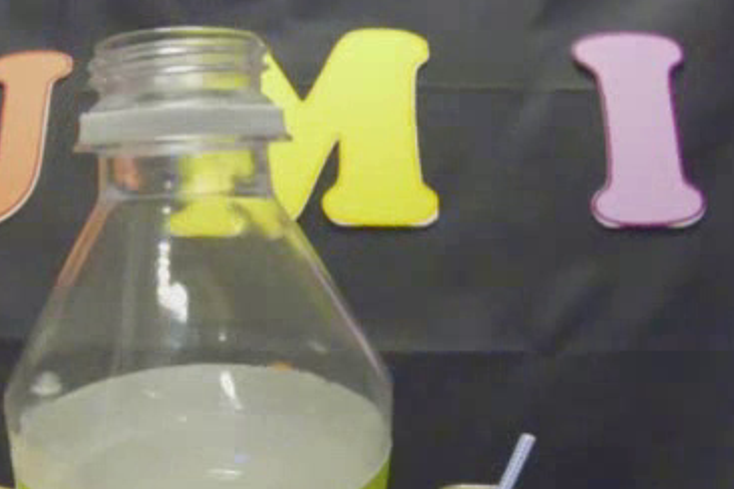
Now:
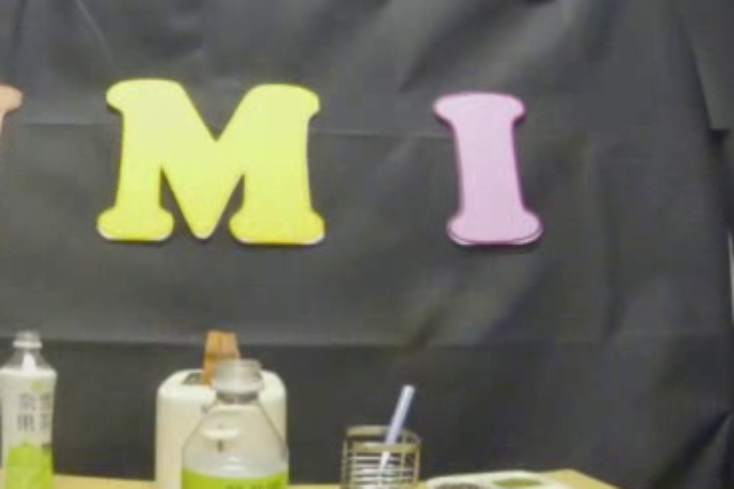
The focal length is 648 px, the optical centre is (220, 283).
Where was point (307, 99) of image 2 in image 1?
[414, 45]
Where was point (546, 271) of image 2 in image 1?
[709, 261]
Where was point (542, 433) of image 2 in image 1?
[690, 467]
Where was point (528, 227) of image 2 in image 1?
[688, 205]
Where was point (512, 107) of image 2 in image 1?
[667, 52]
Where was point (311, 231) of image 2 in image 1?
[423, 210]
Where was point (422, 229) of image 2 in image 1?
[561, 206]
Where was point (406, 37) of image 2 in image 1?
out of view
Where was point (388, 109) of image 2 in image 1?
[515, 54]
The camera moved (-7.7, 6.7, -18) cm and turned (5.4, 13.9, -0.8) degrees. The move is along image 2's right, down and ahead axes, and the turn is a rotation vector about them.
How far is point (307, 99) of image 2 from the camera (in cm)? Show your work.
Match in image 1: (414, 45)
Lens distortion: too large to triangulate
Depth ≈ 98.8 cm
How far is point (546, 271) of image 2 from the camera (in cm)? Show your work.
Match in image 1: (709, 261)
Lens distortion: too large to triangulate
Depth ≈ 93.5 cm
